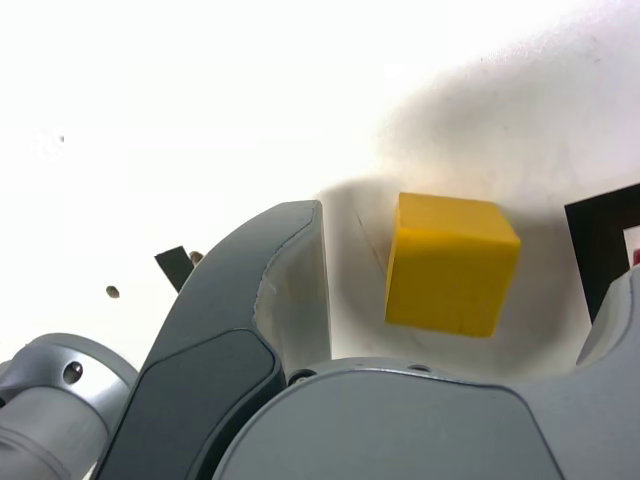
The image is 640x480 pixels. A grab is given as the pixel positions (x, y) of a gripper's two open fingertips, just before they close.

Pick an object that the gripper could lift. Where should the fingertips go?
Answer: [[376, 180], [518, 295]]

